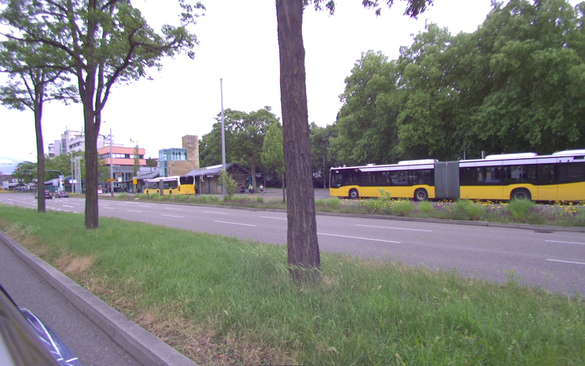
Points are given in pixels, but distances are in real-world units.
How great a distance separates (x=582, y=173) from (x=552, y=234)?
1102 centimetres

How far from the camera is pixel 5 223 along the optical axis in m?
12.3

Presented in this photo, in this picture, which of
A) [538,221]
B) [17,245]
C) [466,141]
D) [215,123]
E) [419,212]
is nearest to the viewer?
[17,245]

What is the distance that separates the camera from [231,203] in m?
24.0

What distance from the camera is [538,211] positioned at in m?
11.1

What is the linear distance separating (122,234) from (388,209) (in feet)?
38.9

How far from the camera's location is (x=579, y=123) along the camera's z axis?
19740mm

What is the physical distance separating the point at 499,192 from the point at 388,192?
339 inches

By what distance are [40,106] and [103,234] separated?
40.1 ft

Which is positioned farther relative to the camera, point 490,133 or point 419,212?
point 490,133

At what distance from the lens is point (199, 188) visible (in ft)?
173

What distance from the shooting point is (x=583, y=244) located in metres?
7.66

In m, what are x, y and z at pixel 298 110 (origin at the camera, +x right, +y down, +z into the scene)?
(0.14, -0.93, 4.06)

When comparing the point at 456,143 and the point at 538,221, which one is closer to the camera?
the point at 538,221

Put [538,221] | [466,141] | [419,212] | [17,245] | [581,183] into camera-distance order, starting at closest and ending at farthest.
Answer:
[17,245]
[538,221]
[419,212]
[581,183]
[466,141]

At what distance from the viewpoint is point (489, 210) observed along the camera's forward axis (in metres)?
12.3

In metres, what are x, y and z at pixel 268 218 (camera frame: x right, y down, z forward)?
(-1.02, 1.85, 15.99)

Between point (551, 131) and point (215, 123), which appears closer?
point (551, 131)

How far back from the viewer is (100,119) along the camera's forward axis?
1033 centimetres

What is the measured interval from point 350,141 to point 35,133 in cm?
2515

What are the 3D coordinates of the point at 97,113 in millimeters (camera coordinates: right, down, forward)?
(-6270, -2175, 10011)

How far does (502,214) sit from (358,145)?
65.4 feet

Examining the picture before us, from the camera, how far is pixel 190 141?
62.9 metres
